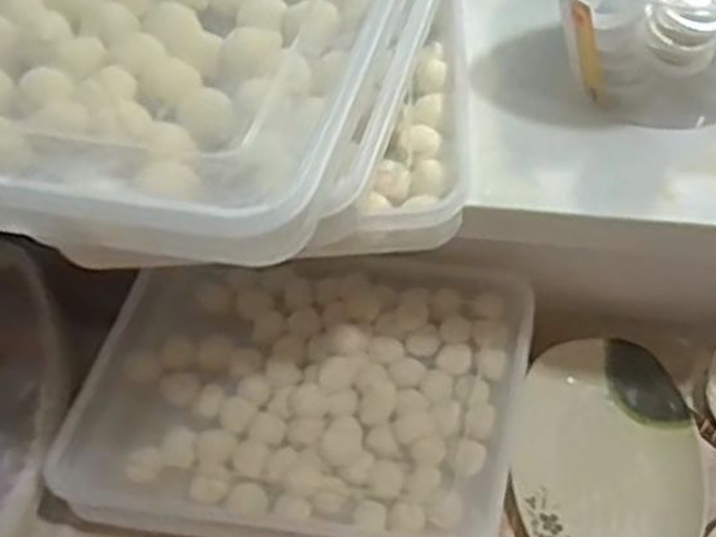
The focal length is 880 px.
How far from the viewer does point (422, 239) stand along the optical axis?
46.1 cm

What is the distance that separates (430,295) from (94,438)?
9.97 inches

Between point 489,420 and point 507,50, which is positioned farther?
point 489,420

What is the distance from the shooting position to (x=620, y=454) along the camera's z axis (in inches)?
25.03

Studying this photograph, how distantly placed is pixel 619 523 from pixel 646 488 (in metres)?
0.033

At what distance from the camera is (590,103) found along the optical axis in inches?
19.67

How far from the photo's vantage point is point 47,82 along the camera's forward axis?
16.47 inches

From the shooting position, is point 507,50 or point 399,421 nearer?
point 507,50

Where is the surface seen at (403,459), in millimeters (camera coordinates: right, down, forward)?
(35, 132, 615)

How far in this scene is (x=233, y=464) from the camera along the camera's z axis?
63.7 centimetres

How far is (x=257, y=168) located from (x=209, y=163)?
0.025 meters

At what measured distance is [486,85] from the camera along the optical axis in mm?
524

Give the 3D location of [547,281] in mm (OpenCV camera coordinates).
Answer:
(151, 11, 678)

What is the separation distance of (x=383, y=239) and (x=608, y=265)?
0.920 ft

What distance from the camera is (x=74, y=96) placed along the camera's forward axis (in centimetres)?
41.1

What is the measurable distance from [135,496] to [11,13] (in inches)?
12.85

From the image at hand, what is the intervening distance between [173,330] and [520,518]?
294 millimetres

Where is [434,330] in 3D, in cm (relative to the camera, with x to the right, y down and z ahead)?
(6.2, 4.8, 67.2)

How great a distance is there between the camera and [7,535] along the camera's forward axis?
649 millimetres

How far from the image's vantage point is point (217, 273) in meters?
0.729
